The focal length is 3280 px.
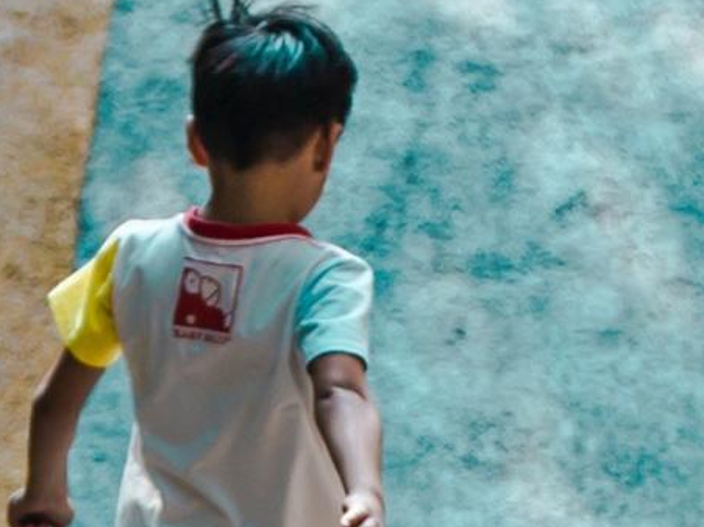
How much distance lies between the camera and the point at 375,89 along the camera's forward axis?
618 cm

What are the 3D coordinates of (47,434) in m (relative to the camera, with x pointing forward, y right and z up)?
(3.72, -0.34, -0.19)

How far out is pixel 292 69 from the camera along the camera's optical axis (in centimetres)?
349

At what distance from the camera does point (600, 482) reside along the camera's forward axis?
5.25 meters

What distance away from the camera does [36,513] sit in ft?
12.1

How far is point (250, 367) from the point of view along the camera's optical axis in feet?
11.7

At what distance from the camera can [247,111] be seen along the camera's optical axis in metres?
3.51

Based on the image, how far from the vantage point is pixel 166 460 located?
3.64 metres

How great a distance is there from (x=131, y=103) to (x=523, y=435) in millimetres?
1235

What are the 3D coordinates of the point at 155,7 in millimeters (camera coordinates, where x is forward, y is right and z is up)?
(6511, -377, 500)

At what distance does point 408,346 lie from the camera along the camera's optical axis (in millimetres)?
5561

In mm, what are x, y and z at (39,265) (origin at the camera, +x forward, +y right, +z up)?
(5817, -537, -5)

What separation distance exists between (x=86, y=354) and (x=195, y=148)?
0.94 feet

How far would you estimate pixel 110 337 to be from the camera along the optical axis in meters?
3.70
